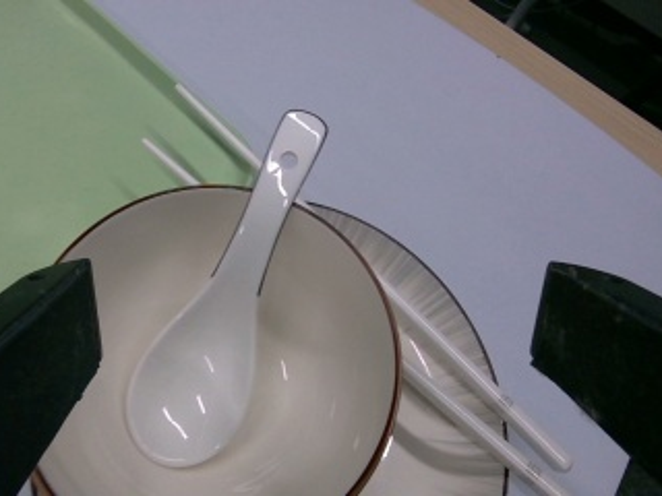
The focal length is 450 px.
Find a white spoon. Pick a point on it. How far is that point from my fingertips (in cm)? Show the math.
Where the fingertips would meet: pixel (312, 273), depth ≈ 11.2 cm
White spoon: pixel (226, 311), depth ≈ 16.7 cm
Ahead = object depth - fingertip depth = 16.7 - 11.2 = 5.5 cm
Right of the fingertips ≈ -2.7 cm
Down from the fingertips ≈ 1.7 cm
Total distance = √(ahead² + right² + down²) = √(5.5² + (-2.7)² + 1.7²) = 6.4 cm
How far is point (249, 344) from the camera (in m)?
0.17
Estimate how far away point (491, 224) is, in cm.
27.3
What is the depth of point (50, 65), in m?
0.27
